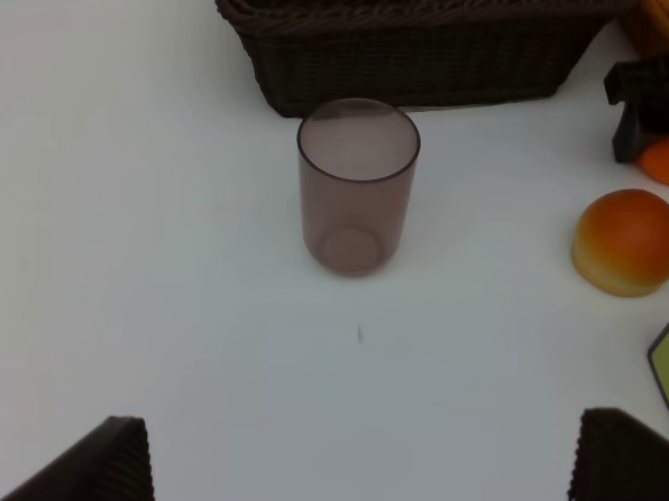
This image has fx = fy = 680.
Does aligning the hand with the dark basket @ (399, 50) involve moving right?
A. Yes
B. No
A.
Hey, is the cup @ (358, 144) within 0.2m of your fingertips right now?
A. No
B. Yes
A.
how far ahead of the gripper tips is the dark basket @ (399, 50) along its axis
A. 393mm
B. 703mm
A.
